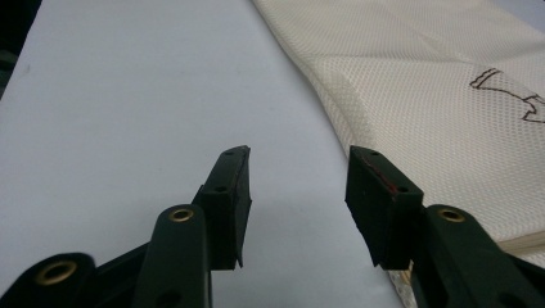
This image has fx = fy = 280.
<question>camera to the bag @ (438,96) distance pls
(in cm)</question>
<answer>about 25.5 cm</answer>
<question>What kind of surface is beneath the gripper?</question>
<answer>A plain, pale, smooth surface</answer>
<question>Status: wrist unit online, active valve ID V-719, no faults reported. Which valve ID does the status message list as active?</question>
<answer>The active valve ID is V-719.</answer>
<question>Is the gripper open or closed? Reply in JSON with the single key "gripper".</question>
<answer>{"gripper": "open"}</answer>
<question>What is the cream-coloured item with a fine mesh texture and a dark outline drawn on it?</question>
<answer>It is a piece of mesh fabric, possibly a mesh bag.</answer>
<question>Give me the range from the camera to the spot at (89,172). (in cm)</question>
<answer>about 15.9 cm</answer>
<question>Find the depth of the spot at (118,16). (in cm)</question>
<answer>about 27.0 cm</answer>
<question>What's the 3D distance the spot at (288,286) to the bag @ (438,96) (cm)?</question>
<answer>about 22.2 cm</answer>
